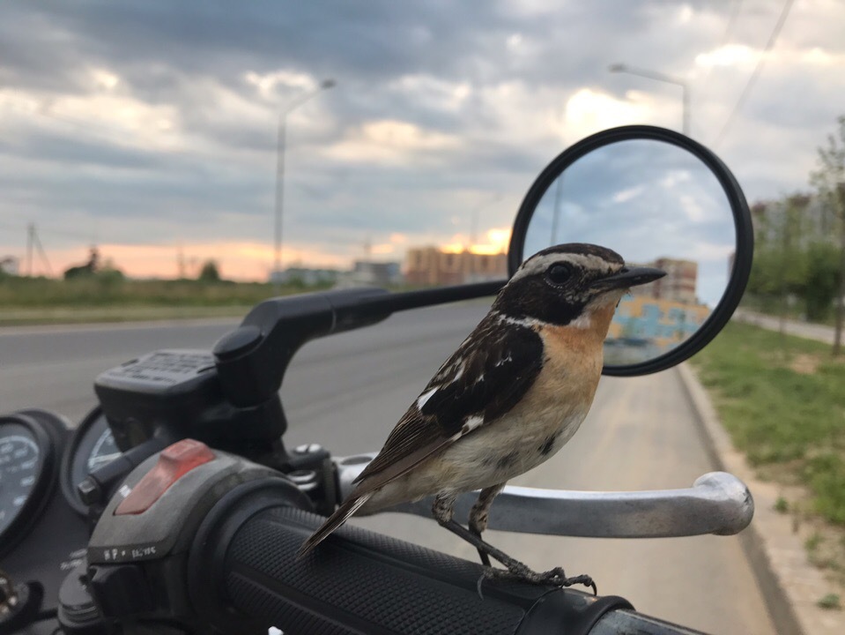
farther from camera (the bird at (501, 399) vs the chrome lever at (600, 511)) ... the chrome lever
distance the bird at (501, 399) to the chrome lever at (600, 511) ... 8 centimetres
